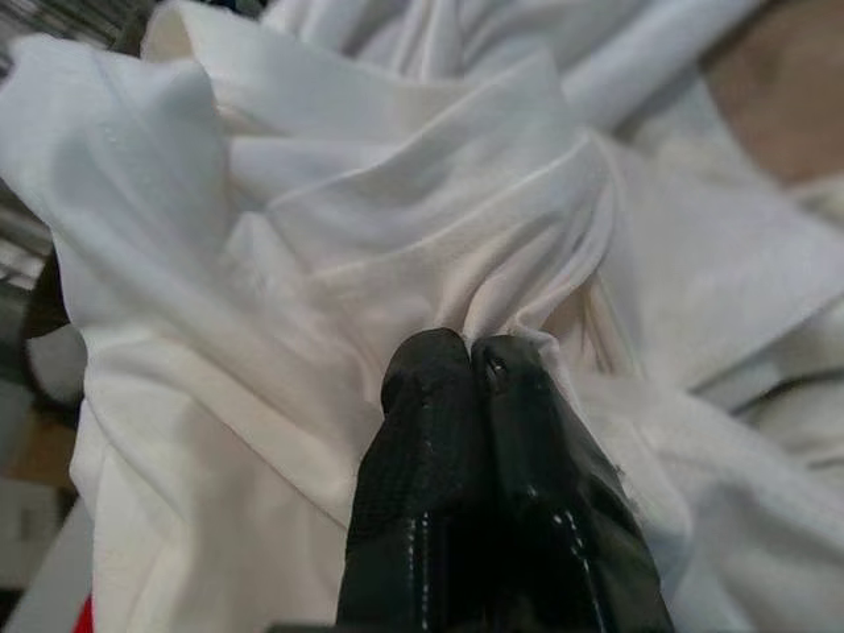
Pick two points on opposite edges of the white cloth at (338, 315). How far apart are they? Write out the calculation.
Actual size ≈ 14.2 cm
Edge pixels: (72, 317), (811, 314)
Apparent size = √((811 - 72)² + (317 - 314)²) = 739 px
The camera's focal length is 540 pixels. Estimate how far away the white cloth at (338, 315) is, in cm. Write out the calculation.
Depth = focal length × actual size / apparent size = 540 × 14.2 / 739 = 10.4 cm
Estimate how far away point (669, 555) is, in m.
0.08
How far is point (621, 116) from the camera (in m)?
0.14
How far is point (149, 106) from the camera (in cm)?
9.5
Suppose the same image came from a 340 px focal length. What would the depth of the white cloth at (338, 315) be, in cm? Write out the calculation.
Depth = focal length × actual size / apparent size = 340 × 14.2 / 739 = 6.5 cm
